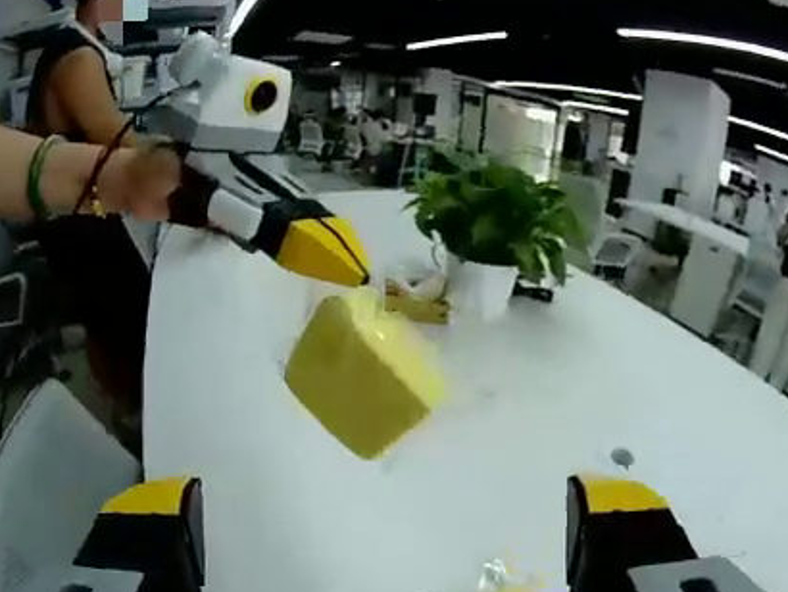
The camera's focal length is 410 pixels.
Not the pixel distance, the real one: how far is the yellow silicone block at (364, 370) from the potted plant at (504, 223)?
It's about 22.6 inches.
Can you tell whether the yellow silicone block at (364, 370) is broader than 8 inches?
No
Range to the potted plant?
28.0 inches from the camera.
